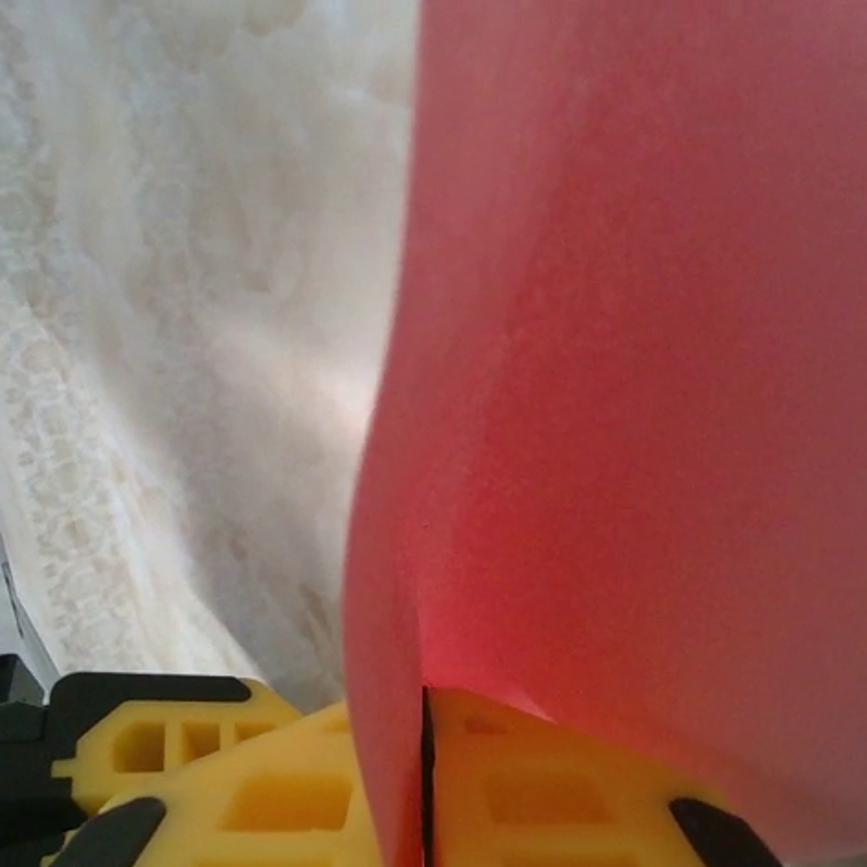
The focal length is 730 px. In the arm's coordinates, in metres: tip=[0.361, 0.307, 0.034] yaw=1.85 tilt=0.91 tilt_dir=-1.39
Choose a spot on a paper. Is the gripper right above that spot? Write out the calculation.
Paper: pixel (691, 368)
Where the gripper would land: (498, 677)
Gap right in the image ≈ 0.020 m
Gap up in the image ≈ 0.047 m
Image right, in the arm's axes = (cos(yaw), sin(yaw)) = (cos(1.85), sin(1.85)) = (-0.276, 0.961)
Image up, in the arm's axes = (-sin(yaw), cos(yaw)) = (-0.961, -0.276)
Move = gap right × image right + gap up × image up = 0.020 × (-0.276, 0.961) + 0.047 × (-0.961, -0.276) = (-0.051, 0.006) m
Goal = tip + move = (0.361, 0.307) + (-0.051, 0.006) = (0.310, 0.313) m
Length of the move = √((-0.051)² + 0.006²) = 0.051 m
Lined up (within 0.02 m)? 0.051 ≥ 0.02, so no
